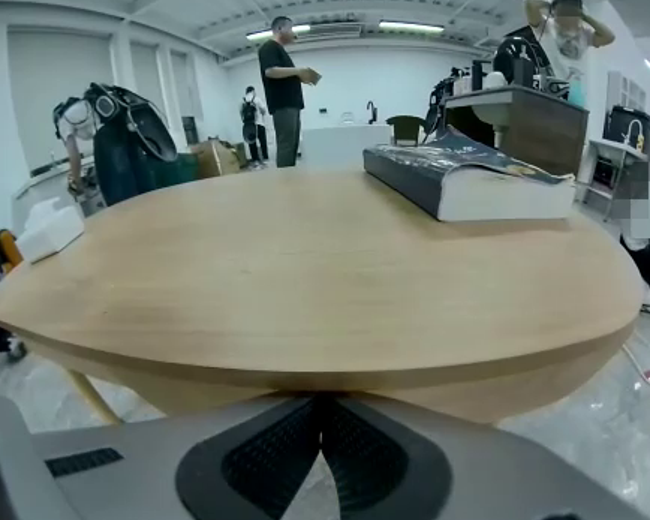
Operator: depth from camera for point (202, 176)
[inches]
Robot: Looks like 131.2 inches.
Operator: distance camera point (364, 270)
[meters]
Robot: It's roughly 0.120 meters from the lens.
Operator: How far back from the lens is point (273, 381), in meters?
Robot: Looks like 0.089 meters.
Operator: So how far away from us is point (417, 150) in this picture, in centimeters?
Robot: I'd say 28.0 centimeters.
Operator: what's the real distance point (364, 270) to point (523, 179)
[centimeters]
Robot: Just about 16.8 centimeters.
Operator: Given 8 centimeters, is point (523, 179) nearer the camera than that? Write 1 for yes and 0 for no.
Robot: 0
